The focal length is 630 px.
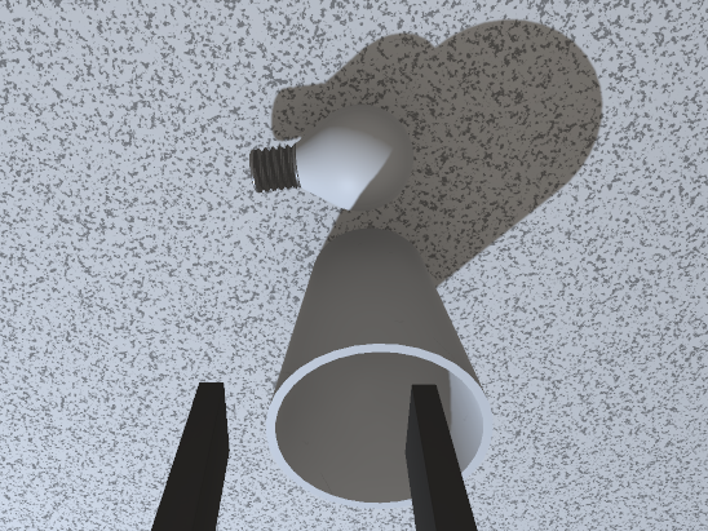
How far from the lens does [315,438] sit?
229 millimetres

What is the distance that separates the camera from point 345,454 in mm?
232

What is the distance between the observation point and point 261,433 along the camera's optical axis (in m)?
0.33

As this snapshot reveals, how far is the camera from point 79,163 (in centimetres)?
24.8

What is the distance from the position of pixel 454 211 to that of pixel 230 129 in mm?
96

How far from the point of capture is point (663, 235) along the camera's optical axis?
0.884ft

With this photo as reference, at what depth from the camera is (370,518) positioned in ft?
1.19

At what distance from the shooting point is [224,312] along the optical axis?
0.943ft

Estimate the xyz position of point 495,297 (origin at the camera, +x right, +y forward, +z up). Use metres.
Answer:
(0.063, 0.285, -0.014)

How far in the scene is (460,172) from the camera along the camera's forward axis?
0.830 feet

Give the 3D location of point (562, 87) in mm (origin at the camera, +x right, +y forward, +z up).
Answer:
(77, 236, 66)

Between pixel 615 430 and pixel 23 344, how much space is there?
293 millimetres

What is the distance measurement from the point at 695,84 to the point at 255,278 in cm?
18.9

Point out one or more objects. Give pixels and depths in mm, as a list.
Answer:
- bulb (341, 159): 211 mm
- cup (370, 393): 256 mm
